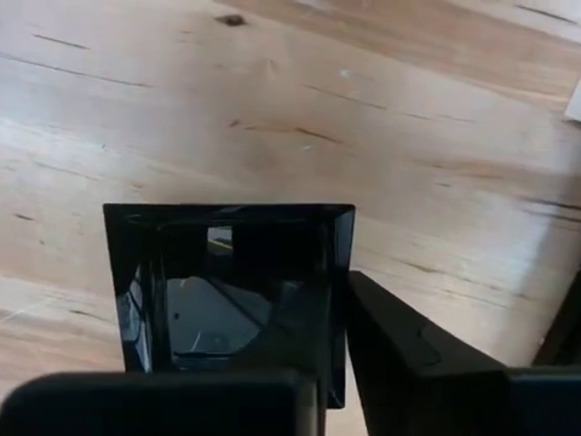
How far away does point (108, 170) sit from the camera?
111mm

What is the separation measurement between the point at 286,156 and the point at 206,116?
0.024 metres

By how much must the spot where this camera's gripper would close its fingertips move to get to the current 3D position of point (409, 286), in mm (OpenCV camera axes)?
(23, 3, 14)

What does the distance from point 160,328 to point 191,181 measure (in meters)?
0.045

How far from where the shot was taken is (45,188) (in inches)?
4.42

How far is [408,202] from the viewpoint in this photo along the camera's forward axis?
0.116m

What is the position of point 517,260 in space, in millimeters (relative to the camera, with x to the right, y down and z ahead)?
(72, 14, 121)

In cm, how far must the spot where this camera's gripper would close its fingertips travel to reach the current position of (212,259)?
3.8

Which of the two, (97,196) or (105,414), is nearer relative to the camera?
(105,414)

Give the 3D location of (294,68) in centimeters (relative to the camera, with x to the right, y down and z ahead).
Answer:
(0.1, -4.0, 10.5)

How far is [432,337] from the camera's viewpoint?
6.6cm

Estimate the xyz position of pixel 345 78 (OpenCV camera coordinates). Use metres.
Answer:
(0.015, -0.038, 0.106)

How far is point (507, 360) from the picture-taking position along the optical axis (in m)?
0.131

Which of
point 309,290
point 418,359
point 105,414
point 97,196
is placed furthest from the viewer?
point 97,196

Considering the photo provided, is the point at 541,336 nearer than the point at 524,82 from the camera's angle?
No

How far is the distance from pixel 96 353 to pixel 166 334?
0.092 ft

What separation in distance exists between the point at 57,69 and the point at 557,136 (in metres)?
0.140

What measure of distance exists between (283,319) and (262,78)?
65 millimetres

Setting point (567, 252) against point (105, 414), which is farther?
point (567, 252)

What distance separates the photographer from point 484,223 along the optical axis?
11.8 centimetres

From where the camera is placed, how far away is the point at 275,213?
113 mm

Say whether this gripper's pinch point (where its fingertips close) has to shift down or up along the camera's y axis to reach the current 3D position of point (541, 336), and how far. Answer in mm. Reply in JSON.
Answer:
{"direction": "down", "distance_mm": 22}

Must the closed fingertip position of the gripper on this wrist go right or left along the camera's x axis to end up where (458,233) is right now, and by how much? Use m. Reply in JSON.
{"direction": "right", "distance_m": 0.037}

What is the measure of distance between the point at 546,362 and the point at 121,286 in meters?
0.138

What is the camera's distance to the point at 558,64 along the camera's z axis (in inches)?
4.18

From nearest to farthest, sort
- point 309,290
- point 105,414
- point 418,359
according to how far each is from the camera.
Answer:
point 105,414 → point 418,359 → point 309,290

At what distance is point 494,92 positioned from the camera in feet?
0.354
